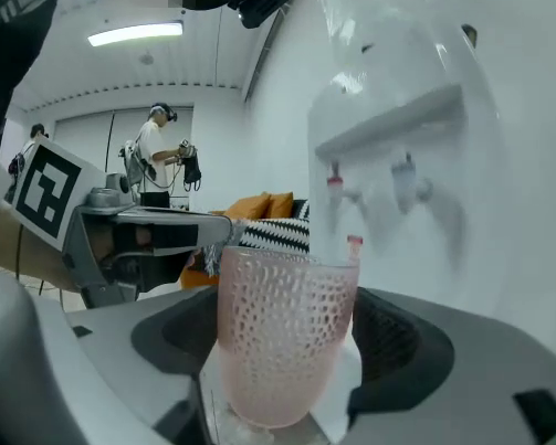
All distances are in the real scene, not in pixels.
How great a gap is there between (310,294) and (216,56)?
121.75 inches

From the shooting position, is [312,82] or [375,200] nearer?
[375,200]

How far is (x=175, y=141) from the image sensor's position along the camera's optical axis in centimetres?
257.6

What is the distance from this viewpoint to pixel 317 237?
1.043 ft

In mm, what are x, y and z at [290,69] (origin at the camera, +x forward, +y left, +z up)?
(1038, -78, 1252)

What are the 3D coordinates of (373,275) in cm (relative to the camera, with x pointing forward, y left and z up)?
(22.2, -13.9, -8.1)

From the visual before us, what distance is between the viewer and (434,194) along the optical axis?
0.437ft

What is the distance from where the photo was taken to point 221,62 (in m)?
1.847

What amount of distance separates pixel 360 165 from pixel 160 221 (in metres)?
0.258

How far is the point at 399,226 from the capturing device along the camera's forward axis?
180 millimetres

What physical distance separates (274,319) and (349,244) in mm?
233

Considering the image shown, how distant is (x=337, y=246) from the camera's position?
29.3 centimetres

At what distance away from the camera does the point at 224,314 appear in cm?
7.4

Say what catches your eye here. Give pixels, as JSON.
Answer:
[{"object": "upright pink cup", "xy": [283, 336]}]

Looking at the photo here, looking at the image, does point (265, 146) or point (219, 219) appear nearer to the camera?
point (219, 219)

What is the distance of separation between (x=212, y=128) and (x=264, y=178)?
5.509 feet

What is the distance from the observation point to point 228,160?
2.648 metres

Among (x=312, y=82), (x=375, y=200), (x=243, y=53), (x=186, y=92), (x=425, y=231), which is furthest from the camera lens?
(x=186, y=92)
